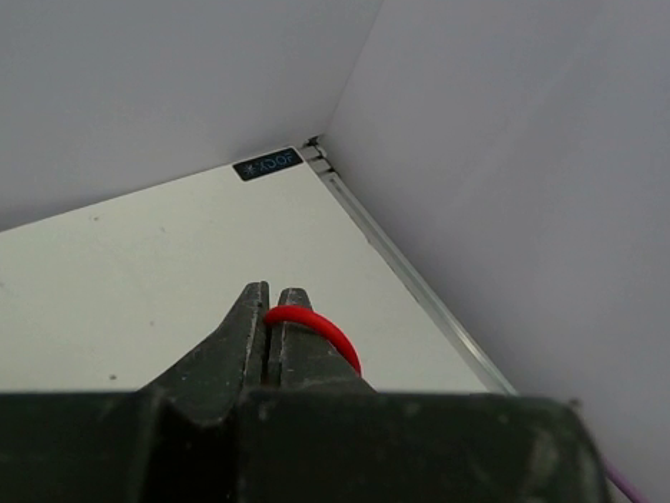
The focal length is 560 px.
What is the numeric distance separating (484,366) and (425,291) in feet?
0.41

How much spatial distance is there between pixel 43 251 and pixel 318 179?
0.39 m

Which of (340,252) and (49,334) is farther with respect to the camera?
(340,252)

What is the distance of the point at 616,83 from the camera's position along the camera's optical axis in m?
0.56

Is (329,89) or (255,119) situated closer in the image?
(255,119)

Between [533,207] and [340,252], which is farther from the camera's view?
[340,252]

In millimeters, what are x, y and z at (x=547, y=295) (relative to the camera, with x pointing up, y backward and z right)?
(-54, -700, 257)

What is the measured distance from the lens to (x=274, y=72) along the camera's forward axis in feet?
2.32

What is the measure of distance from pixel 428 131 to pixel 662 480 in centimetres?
49.6

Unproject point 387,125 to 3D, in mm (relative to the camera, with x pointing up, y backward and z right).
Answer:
(178, -796, 73)

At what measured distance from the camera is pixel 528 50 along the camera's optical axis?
2.000ft

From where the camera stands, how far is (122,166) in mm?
673

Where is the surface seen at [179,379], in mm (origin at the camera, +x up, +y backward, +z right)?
(-19, -85, -24)

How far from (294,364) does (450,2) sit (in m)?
0.66

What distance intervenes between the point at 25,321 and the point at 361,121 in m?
0.52

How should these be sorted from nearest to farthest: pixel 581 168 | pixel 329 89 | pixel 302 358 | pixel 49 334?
pixel 302 358 < pixel 49 334 < pixel 581 168 < pixel 329 89

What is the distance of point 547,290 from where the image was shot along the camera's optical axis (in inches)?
27.45

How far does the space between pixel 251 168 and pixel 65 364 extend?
1.220 feet

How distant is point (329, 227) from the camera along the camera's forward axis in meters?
0.79

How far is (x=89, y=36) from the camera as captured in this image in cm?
50.6

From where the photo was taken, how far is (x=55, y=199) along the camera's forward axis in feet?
2.12

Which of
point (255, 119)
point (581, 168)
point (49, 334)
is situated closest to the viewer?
point (49, 334)

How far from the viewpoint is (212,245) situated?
70.8 centimetres
